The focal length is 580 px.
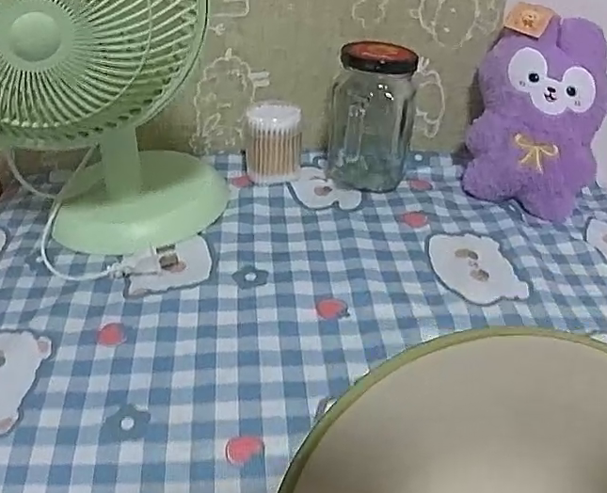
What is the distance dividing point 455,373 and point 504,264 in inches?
14.90

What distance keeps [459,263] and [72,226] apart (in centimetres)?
33.7

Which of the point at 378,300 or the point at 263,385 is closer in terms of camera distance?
the point at 263,385

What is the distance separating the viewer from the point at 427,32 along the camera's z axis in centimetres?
57.9

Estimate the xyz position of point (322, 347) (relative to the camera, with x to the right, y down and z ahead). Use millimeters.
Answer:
(13, 69, 392)

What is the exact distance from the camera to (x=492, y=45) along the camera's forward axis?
58.7 cm

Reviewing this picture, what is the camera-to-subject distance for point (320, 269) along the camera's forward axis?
46.7 cm

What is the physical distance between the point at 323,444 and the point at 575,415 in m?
0.072

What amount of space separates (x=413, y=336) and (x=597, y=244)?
264mm

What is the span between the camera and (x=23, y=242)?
19.47 inches

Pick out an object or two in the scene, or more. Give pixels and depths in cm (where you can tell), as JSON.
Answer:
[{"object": "mint-green plastic desk fan", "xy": [63, 43], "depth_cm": 33.4}, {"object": "blue-and-white gingham cloth", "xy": [137, 401], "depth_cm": 34.7}, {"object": "fuzzy purple plush rabbit", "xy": [542, 118], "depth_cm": 52.4}, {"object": "clear glass jar", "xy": [372, 118]}]

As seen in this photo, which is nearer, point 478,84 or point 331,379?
point 331,379

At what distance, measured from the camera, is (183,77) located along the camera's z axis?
0.399 meters

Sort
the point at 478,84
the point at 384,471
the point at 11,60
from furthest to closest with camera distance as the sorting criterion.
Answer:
the point at 478,84 → the point at 11,60 → the point at 384,471

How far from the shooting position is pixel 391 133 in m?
0.543

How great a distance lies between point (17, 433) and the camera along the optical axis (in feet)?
1.048

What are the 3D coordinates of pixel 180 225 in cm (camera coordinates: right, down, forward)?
(-10.6, -2.1, 49.7)

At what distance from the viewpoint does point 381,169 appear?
1.847 feet
